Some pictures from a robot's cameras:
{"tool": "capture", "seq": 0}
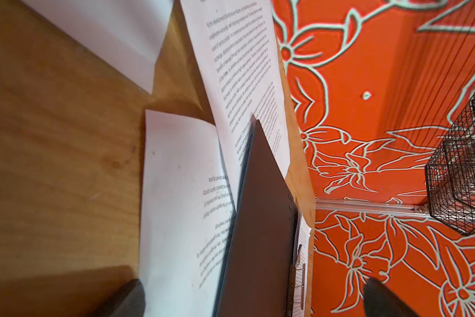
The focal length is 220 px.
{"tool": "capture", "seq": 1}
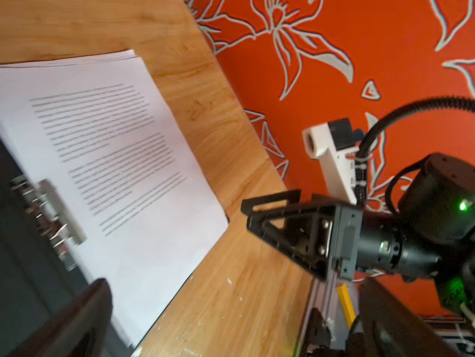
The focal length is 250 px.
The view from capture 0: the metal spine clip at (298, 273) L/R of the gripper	right
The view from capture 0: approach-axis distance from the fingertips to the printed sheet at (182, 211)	3.9 cm
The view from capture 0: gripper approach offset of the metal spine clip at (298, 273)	21.0 cm
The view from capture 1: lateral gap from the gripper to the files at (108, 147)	15.6 cm left
